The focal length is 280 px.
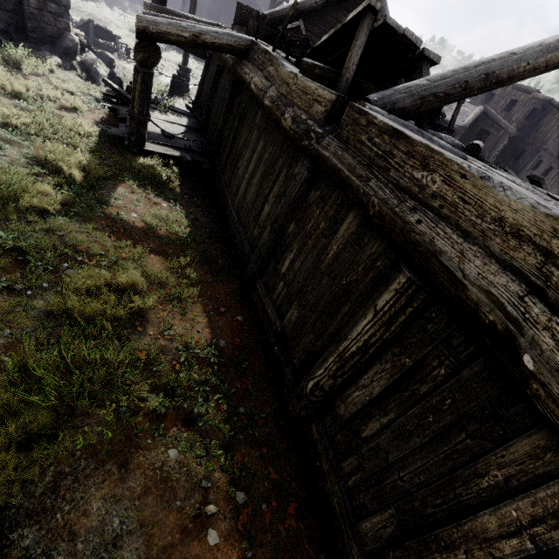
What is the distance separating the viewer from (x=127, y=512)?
2.39 metres

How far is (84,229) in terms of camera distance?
14.9 feet

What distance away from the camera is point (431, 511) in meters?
2.14

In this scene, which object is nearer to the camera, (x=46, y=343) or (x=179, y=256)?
(x=46, y=343)

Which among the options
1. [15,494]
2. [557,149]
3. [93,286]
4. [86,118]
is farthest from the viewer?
[557,149]

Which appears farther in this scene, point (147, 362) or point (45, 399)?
point (147, 362)

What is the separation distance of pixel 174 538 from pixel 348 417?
186 cm

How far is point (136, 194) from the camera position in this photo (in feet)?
19.9

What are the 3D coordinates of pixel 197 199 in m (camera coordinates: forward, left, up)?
(7.25, 2.12, 2.07)

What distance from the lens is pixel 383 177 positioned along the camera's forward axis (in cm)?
282

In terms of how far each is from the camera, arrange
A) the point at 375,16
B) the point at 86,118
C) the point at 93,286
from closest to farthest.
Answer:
the point at 93,286 → the point at 375,16 → the point at 86,118

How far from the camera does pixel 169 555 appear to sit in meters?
2.34

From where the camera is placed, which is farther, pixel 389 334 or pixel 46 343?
pixel 46 343

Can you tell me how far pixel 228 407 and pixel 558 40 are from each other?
6653 millimetres

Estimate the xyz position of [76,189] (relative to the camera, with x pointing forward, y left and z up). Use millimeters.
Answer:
(5133, 3729, 1660)

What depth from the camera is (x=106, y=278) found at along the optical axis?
148 inches

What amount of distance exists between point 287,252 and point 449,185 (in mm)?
2371

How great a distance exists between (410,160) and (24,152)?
21.6 feet

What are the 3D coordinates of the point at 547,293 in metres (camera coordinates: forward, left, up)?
(1.69, -1.62, -0.09)

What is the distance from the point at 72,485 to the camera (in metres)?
2.36

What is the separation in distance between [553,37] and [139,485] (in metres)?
7.41

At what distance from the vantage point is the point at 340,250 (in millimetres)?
3271

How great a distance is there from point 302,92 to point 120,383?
473 cm
